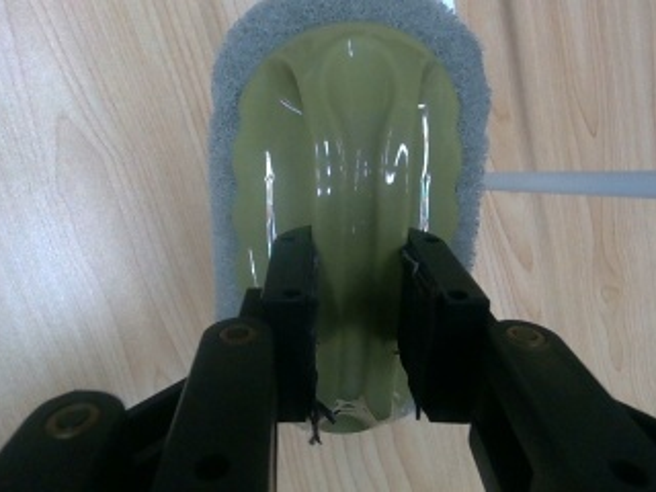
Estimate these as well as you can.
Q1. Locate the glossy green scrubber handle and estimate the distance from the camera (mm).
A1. x=353, y=162, 94 mm

